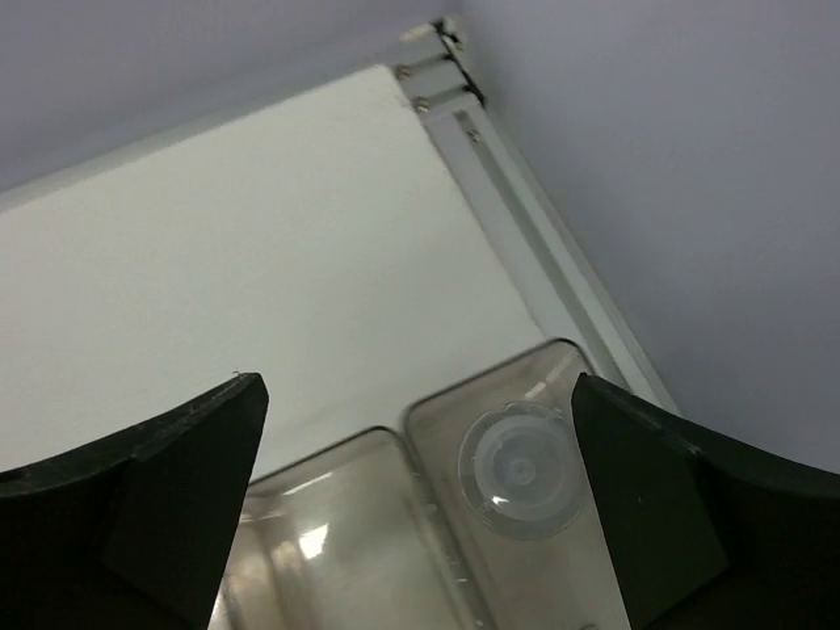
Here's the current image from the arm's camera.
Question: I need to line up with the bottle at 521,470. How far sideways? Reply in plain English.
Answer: The left-right offset of the bottle at 521,470 with respect to the end effector is 4.9 cm to the right.

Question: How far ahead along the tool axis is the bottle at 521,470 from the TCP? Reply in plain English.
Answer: Ignoring sideways offset, the bottle at 521,470 is ahead of the fingertips along the tool axis by 2.0 cm.

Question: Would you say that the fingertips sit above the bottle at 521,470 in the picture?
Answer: Yes.

